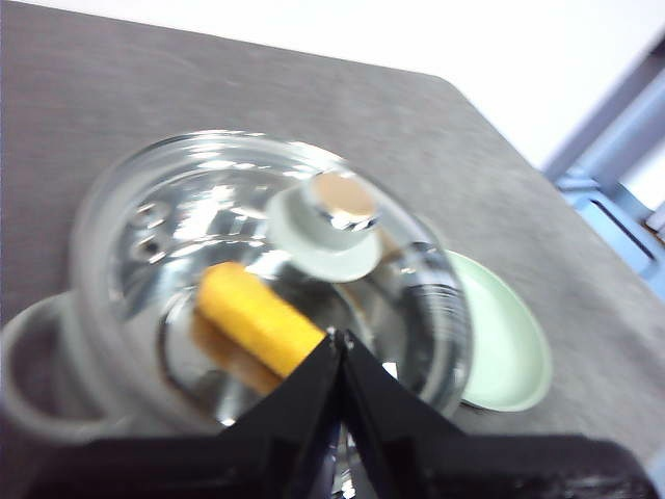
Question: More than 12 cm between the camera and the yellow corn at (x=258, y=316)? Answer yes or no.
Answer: Yes

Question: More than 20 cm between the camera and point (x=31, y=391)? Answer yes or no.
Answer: Yes

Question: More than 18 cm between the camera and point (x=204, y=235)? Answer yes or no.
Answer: Yes

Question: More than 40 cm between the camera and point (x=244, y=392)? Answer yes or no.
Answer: No

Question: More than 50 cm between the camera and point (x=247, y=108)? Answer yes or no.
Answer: Yes

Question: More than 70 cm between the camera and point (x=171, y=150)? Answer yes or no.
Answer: No

